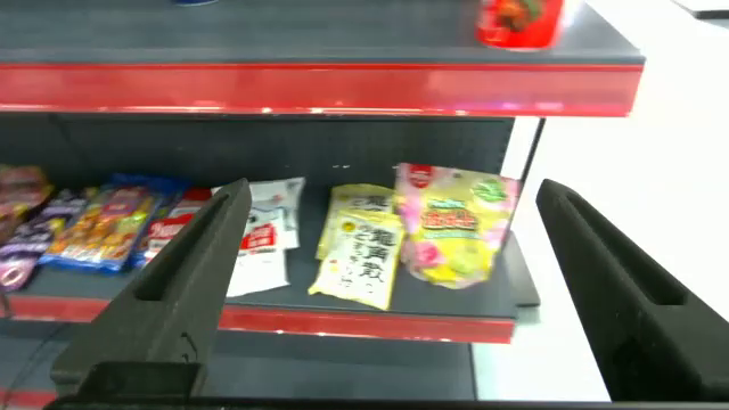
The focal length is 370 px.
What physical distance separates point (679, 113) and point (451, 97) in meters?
2.096

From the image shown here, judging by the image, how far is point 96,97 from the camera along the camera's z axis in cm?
32.5

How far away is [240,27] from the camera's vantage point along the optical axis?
36.6cm

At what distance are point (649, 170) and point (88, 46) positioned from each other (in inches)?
74.42

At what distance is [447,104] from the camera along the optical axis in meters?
0.300

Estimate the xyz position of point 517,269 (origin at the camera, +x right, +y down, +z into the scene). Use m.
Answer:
(0.507, 0.208, 1.225)

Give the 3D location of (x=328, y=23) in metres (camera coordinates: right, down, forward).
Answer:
(-0.034, -0.179, 0.363)

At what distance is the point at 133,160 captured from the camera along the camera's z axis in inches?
31.79

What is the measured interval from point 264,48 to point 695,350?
0.332 metres

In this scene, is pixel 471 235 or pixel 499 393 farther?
pixel 499 393

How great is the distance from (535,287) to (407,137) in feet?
2.544

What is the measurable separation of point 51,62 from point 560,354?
1.244 meters

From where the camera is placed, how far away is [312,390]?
2.971ft

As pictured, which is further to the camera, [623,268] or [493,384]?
[493,384]

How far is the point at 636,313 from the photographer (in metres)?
0.078

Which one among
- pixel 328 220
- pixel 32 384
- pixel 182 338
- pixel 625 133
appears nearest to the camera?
pixel 182 338

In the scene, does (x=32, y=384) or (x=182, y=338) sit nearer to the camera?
(x=182, y=338)

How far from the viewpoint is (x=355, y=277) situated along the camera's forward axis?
0.634 metres

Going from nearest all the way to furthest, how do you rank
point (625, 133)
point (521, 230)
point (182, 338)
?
point (182, 338) < point (521, 230) < point (625, 133)

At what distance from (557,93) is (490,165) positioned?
0.465 meters

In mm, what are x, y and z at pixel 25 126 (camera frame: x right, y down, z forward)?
(-698, -165, 770)

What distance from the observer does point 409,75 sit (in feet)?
0.961

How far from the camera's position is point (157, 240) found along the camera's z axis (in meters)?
0.688
